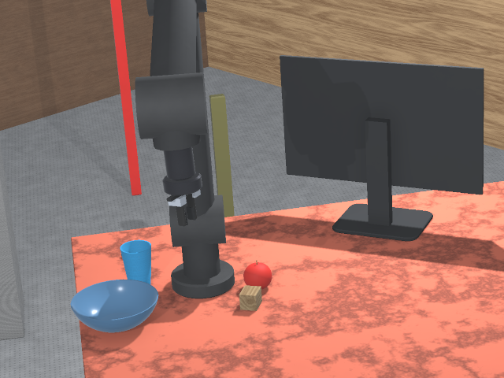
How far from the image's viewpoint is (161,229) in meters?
3.170

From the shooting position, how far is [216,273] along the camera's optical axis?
2.826 metres

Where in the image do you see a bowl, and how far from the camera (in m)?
[115, 305], 2.774 m

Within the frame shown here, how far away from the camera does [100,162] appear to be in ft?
19.599

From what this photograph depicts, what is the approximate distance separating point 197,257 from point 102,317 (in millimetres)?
247

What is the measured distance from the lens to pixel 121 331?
266.2 cm

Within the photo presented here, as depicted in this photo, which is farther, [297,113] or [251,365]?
[297,113]

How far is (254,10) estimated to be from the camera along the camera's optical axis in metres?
6.850

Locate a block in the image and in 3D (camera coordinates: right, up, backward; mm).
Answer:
[250,298], at (-3, -238, -2723)

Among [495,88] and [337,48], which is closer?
[495,88]

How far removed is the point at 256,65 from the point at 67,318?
9.206 ft

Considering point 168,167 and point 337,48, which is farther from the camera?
point 337,48

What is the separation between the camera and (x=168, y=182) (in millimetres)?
2239

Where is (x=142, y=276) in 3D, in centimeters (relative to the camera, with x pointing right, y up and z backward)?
(-24.8, -19.8, -284.2)

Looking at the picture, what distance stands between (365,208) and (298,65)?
1.365 ft

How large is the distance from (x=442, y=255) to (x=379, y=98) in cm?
40.2

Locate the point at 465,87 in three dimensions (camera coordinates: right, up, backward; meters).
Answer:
(0.493, 0.235, -2.884)

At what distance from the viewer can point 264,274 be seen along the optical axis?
9.168 ft

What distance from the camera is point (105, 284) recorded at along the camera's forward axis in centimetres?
278.3
